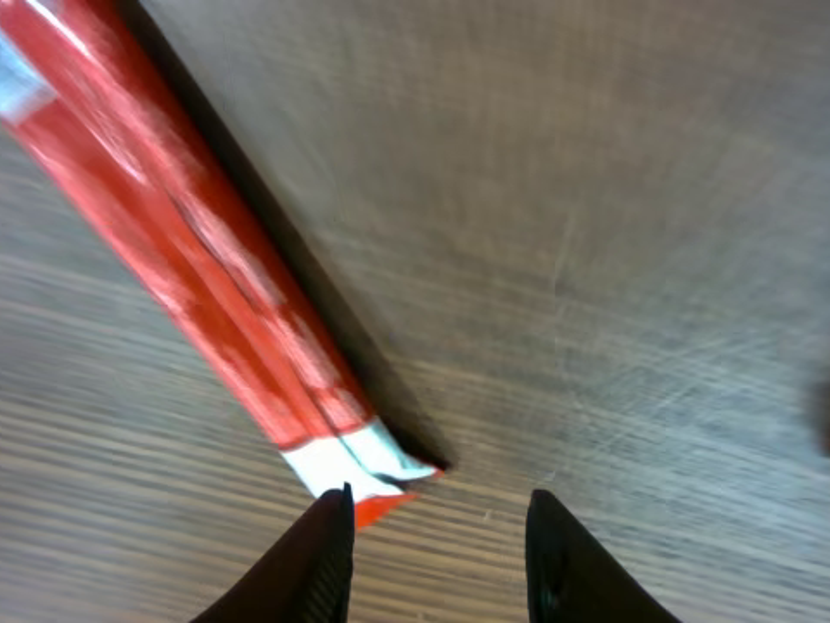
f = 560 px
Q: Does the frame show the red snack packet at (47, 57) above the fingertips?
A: Yes.
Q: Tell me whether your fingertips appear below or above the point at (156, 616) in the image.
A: In the image, the fingertips are above the point at (156, 616).
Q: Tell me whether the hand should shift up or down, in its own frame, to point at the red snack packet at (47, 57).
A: Shift up.
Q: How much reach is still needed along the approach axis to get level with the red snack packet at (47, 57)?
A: Around 3.0cm to go.
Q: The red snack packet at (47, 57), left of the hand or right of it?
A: The answer is left.
